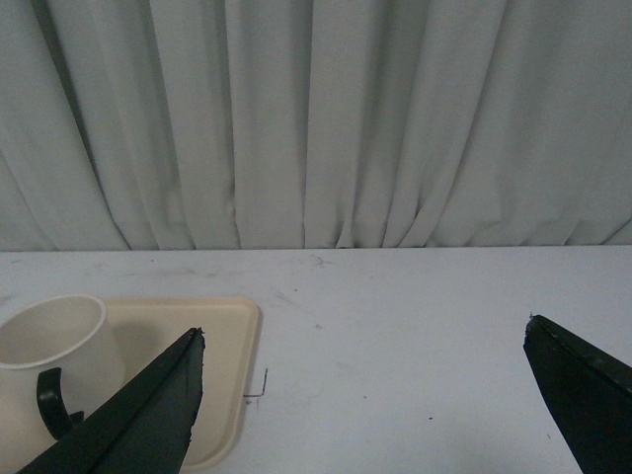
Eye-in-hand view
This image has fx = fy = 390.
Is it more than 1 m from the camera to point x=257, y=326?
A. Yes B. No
B.
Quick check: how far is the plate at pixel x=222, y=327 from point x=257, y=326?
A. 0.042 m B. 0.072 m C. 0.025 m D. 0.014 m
A.
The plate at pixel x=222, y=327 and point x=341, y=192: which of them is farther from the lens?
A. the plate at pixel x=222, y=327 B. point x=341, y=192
B.
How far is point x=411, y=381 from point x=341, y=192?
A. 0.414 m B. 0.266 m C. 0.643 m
B.
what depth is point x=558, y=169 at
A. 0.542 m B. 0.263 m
A.
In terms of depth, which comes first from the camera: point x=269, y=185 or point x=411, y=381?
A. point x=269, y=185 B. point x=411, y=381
B.
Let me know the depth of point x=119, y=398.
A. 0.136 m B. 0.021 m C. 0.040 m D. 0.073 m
D.
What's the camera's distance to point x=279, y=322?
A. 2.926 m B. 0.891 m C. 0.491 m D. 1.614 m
C.
